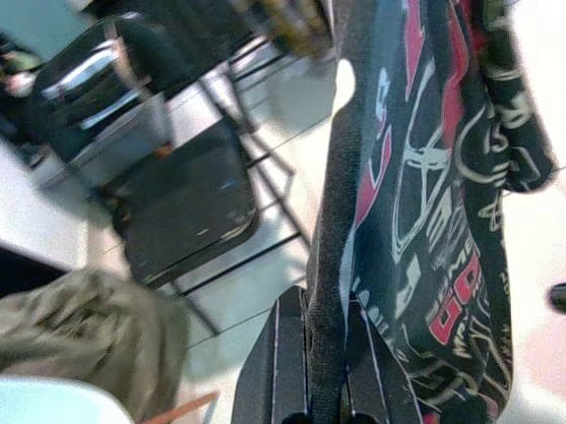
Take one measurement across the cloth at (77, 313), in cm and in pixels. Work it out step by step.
Actual span ~ 26.1 cm
Edge pixels: (59, 377), (90, 270)
Span in the image = sqrt((90 - 59)**2 + (377 - 270)**2) = 111 px
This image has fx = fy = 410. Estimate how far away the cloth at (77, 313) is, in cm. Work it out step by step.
Depth = focal length * actual span / span in the image = 410 * 26.1 / 111 = 96.4 cm
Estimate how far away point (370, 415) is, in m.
0.065
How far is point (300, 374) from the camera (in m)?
0.072
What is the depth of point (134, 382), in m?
1.041
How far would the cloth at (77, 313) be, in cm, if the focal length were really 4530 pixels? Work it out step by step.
Depth = focal length * actual span / span in the image = 4530 * 26.1 / 111 = 1065.2 cm
